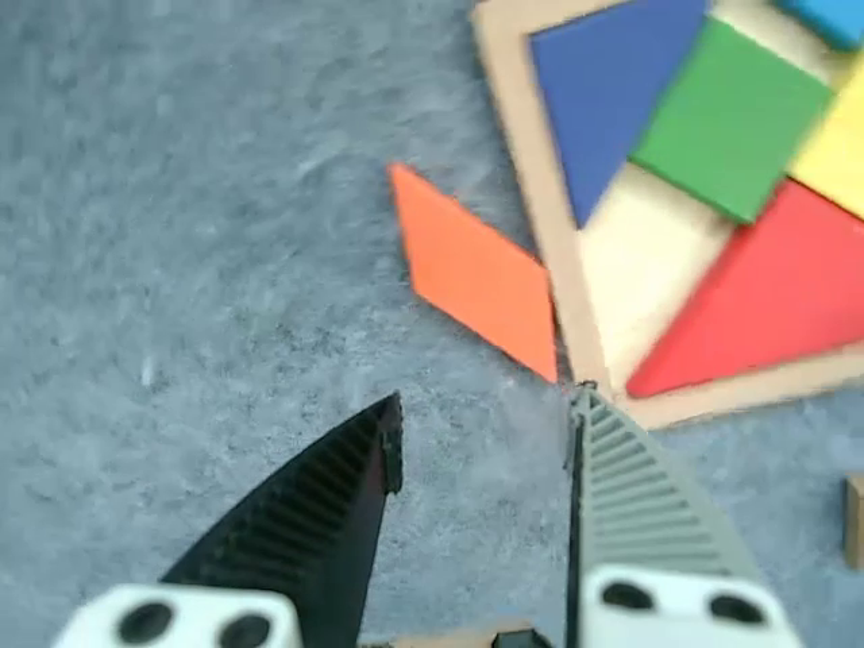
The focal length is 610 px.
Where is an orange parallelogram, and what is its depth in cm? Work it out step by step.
Pixel: (477, 272)
Edge pixels: (444, 312), (501, 233)
Size in pixels = sqrt((501 - 444)**2 + (312 - 233)**2) = 97 px
True size ~ 2.6 cm
Distance from the camera = focal length * true size / size in pixels = 610 * 2.6 / 97 = 16.4 cm
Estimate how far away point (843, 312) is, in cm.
16.2
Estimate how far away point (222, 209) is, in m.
0.17
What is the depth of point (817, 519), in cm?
19.9
